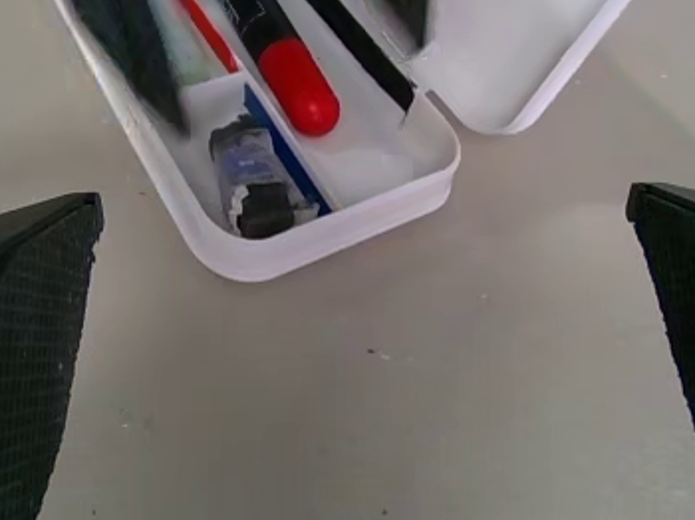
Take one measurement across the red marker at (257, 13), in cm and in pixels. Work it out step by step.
Real size: about 1.8 cm
Edge pixels: (234, 27), (277, 2)
Size in the image = sqrt((277 - 234)^2 + (27 - 2)^2) = 50 px
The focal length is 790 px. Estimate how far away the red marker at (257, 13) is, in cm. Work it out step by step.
Depth = focal length * real size / size in the image = 790 * 1.8 / 50 = 28.4 cm
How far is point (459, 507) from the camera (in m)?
0.188
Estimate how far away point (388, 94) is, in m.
0.273
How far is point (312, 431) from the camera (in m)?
0.197
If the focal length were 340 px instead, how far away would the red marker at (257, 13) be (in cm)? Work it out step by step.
Depth = focal length * real size / size in the image = 340 * 1.8 / 50 = 12.2 cm
